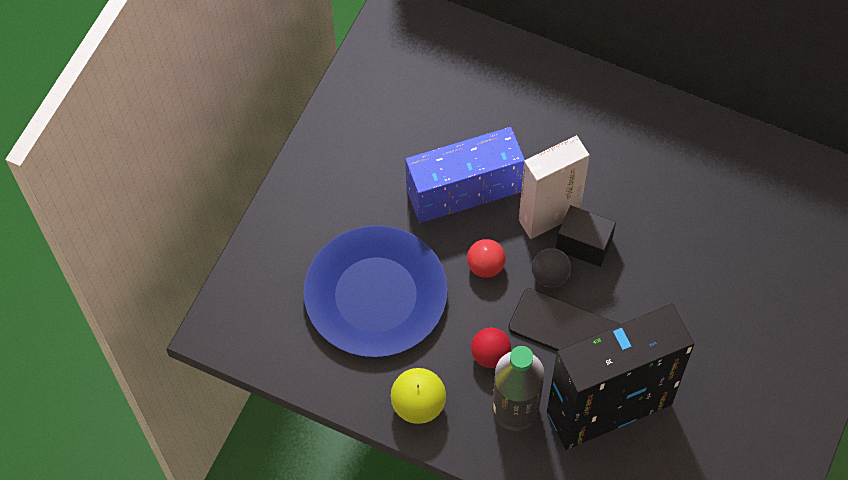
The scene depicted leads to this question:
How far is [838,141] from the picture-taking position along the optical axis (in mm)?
2564

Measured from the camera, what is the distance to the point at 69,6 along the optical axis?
3.706m

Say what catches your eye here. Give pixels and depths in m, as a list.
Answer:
- box (585,235): 2.357 m

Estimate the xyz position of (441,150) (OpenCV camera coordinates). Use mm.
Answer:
(25, -129, 2374)

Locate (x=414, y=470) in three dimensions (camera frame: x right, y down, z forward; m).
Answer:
(-0.019, 0.453, 3.227)

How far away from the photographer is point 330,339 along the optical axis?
233.5 centimetres

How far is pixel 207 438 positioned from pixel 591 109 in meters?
1.078

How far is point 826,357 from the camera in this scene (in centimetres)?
233.6

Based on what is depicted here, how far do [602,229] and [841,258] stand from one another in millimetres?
359

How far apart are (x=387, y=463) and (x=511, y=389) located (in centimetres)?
111.3

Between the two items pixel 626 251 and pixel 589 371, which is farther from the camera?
pixel 626 251

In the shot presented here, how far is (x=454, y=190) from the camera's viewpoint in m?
2.375

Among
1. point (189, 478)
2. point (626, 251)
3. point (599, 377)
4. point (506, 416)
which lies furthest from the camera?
point (189, 478)

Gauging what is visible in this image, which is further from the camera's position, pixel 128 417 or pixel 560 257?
pixel 128 417

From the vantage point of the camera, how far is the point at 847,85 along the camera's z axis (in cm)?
242.9

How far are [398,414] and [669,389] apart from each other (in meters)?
0.373

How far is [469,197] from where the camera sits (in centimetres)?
241.2

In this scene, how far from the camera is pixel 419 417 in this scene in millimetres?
2253
